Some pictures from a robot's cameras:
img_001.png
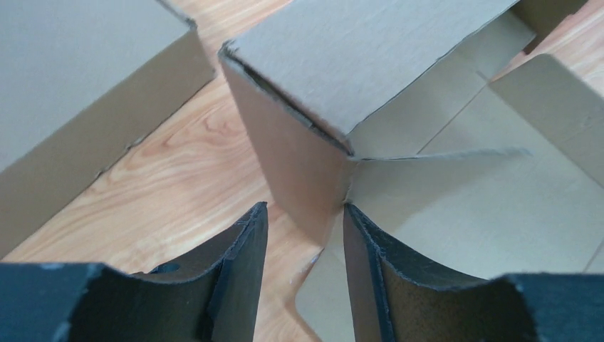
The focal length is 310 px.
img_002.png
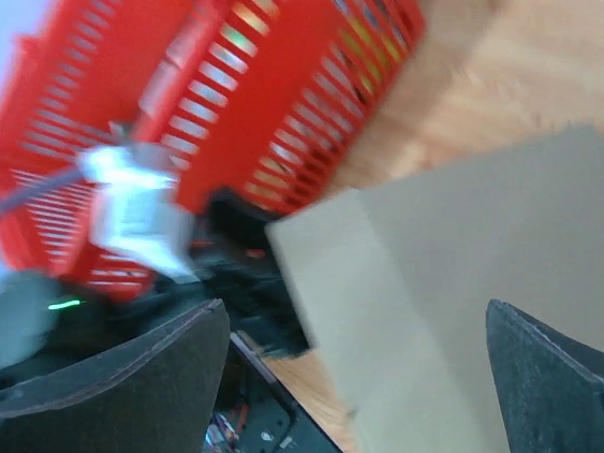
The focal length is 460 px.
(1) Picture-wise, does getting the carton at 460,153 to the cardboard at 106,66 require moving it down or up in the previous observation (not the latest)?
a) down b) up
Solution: b)
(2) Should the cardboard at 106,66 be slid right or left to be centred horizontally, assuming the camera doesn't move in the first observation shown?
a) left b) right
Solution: b)
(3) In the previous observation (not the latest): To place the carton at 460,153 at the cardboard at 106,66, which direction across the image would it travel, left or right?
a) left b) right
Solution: a)
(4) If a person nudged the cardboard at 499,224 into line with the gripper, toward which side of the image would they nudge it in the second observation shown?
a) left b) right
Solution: a)
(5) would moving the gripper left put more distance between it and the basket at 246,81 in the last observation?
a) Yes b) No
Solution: b)
